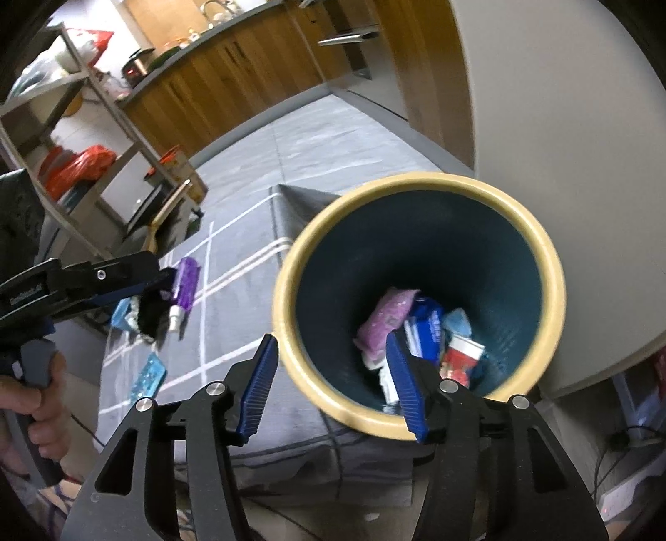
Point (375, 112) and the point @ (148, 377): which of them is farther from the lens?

Point (375, 112).

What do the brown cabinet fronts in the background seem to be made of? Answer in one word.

Wood

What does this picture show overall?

A wide-angle view of a kitchen shows gripper jaws in front of a round container holding a few small packages, with a grey checked cloth beside it.

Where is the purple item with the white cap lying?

It is lying on the grey cloth with white stripes.

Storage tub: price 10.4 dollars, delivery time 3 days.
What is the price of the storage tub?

10.4 dollars

